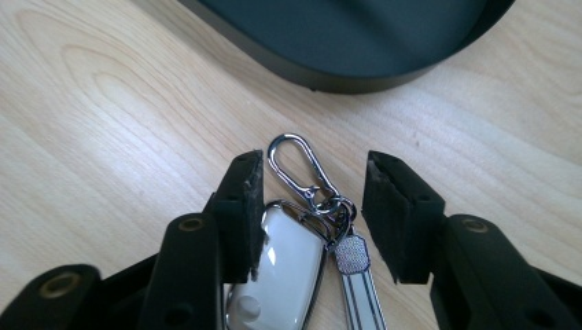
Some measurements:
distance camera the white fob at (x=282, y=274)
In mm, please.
I'd estimate 138 millimeters.
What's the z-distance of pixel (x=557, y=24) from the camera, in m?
The camera is 0.153 meters from pixel (x=557, y=24).
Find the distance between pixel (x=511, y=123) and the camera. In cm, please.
Somewhere near 15.3 centimeters.
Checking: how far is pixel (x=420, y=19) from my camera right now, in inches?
5.9 inches or so.
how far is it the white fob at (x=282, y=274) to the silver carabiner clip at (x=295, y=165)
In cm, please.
It comes to 5.3 centimeters.
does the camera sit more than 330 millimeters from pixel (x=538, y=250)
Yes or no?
no
